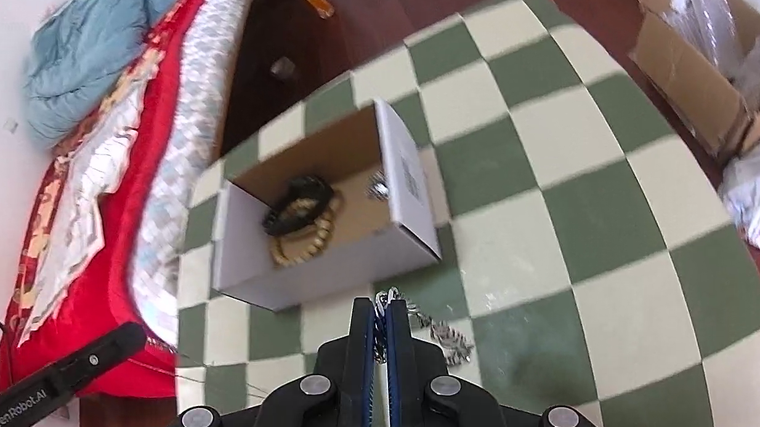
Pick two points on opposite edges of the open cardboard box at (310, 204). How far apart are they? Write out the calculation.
Real span ≈ 13.8 cm
Edges: (291, 142), (339, 293)
Span in pixels = √((339 − 291)² + (293 − 142)²) = 158 px
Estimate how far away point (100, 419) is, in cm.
117.3
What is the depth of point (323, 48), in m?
1.369
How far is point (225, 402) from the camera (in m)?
0.328
